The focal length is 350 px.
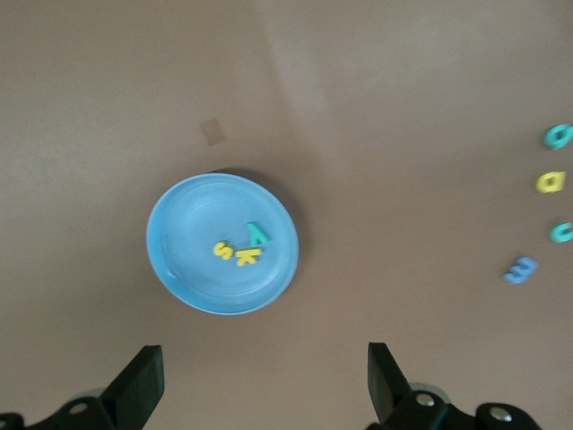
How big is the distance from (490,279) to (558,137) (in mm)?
196

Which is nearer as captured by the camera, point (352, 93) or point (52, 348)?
point (352, 93)

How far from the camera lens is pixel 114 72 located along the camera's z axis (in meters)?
0.414

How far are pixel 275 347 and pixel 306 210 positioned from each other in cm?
22.0

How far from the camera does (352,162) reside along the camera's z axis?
0.433m

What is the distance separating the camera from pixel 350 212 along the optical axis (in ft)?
1.486

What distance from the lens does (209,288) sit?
1.600 feet

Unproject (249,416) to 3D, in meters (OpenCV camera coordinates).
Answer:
(-0.066, 0.323, 0.565)

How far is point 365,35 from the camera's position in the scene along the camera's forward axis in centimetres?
38.9

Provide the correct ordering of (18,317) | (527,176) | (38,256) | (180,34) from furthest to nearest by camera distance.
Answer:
(18,317), (38,256), (527,176), (180,34)

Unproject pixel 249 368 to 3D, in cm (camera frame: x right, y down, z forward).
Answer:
(-6.2, 23.2, 53.6)

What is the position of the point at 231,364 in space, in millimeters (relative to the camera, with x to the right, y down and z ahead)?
(-90, 225, 536)

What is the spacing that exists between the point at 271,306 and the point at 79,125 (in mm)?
349

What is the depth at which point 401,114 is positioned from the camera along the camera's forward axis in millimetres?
412

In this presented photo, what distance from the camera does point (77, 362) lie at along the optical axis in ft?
1.807

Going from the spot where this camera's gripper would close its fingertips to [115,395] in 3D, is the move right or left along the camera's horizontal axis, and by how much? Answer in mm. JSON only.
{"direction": "left", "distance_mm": 47}

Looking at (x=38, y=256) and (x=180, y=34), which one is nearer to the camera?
(x=180, y=34)

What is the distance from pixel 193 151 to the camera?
43.9 cm

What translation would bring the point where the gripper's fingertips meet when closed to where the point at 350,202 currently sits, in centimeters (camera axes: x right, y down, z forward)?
(8.9, -8.4, 28.4)

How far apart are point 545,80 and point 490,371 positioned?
40.5 cm

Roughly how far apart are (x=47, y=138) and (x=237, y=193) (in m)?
0.256

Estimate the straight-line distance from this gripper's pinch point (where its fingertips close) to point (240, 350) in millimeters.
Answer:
394

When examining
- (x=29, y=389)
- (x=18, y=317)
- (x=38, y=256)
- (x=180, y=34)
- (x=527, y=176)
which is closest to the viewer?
(x=180, y=34)

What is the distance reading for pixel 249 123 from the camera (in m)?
0.425

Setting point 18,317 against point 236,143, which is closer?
point 236,143

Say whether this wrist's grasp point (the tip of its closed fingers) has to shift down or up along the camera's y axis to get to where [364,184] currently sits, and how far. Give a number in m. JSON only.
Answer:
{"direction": "up", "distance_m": 0.106}

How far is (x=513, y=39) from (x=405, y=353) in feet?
1.400
